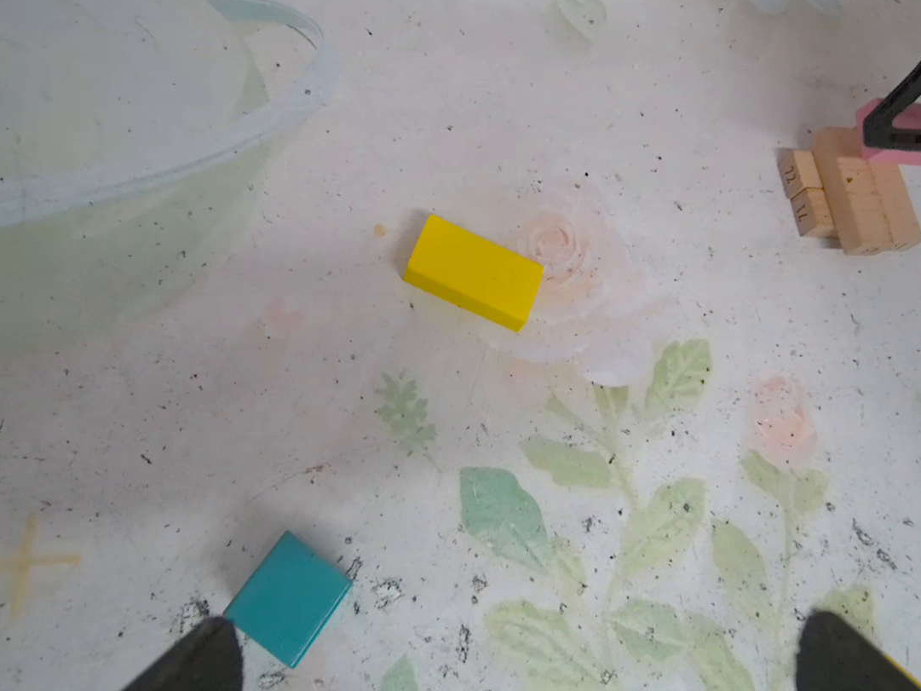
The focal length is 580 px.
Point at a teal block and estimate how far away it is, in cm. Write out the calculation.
Location: (296, 590)
Edge pixels: (254, 572), (324, 626)
Size in the image = √((324 − 254)² + (626 − 572)²) = 88 px
Real size ≈ 2.9 cm
Depth = focal length × real size / size in the image = 580 × 2.9 / 88 = 19.1 cm
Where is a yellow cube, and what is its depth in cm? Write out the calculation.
Location: (461, 267)
Edge pixels: (415, 246), (534, 301)
Size in the image = √((534 − 415)² + (301 − 246)²) = 131 px
Real size ≈ 6.1 cm
Depth = focal length × real size / size in the image = 580 × 6.1 / 131 = 27.0 cm
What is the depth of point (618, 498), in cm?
27.1
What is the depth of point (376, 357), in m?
0.26
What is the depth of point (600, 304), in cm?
30.1
